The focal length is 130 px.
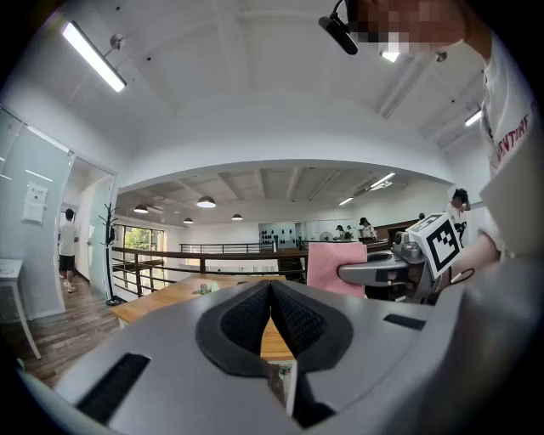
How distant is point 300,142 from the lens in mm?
1642

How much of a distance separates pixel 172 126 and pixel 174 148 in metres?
0.665

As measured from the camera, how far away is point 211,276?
1210 mm

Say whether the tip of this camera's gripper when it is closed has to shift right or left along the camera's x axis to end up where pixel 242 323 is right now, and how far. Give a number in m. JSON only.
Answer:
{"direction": "left", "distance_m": 0.025}

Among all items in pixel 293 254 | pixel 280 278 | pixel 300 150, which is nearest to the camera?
pixel 280 278

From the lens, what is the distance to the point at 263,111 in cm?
173.9

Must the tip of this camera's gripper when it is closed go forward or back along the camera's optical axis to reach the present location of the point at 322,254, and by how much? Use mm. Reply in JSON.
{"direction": "forward", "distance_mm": 101}

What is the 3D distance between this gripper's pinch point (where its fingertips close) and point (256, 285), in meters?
0.022

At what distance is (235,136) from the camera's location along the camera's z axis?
5.494 ft

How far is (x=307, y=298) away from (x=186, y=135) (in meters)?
2.630

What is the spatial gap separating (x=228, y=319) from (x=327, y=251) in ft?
0.643

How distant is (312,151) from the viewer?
160.9 centimetres

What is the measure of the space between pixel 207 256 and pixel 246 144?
61.80 inches

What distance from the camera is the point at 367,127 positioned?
1.737 meters

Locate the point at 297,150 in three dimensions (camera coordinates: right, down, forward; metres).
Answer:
(0.383, -0.916, 1.610)

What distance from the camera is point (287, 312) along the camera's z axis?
0.080 meters

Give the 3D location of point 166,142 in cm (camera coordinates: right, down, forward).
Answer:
(-185.4, -137.1, 175.2)

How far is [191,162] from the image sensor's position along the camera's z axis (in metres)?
1.617

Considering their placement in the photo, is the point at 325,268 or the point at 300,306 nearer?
the point at 300,306

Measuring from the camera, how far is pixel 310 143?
1.639m

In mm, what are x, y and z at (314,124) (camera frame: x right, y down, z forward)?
(730, -1488, 1711)

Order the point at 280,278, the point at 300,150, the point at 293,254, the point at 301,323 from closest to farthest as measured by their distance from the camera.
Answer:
the point at 301,323, the point at 280,278, the point at 293,254, the point at 300,150

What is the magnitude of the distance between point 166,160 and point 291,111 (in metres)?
2.211

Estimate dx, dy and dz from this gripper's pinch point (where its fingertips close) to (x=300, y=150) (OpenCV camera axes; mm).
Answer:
(423, -973, 1501)

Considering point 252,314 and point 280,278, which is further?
point 280,278

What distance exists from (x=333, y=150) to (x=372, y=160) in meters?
0.691

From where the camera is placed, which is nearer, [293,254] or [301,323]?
[301,323]
